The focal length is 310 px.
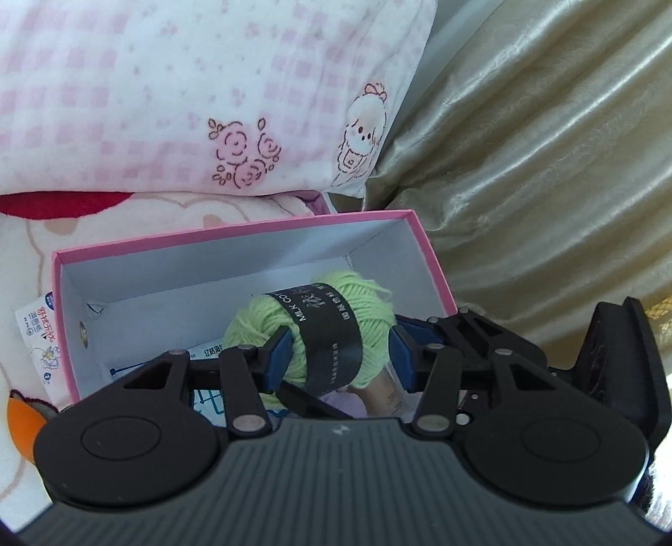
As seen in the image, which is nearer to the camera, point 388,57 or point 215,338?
point 215,338

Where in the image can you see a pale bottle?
(389, 393)

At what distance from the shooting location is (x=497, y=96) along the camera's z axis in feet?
1.536

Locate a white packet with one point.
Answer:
(40, 336)

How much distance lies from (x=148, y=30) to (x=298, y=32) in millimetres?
142

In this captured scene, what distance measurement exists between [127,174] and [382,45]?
31.0cm

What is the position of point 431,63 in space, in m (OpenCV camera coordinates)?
(0.172, -0.365, 0.484)

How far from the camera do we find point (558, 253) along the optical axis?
1.513 feet

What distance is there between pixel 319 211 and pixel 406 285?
0.461 ft

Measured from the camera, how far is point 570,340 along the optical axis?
431mm

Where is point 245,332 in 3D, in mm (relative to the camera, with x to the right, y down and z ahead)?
(-49, 38, 157)

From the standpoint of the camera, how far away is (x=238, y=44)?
8.44 inches

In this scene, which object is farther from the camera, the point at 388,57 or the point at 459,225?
the point at 459,225

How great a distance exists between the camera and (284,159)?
305 millimetres

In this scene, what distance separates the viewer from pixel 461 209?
568 millimetres

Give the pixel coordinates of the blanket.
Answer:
[25, 252]

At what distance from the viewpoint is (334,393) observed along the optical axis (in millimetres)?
253

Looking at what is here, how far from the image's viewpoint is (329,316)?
0.528 ft

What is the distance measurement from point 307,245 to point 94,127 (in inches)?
8.07

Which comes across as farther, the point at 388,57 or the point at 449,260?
the point at 449,260
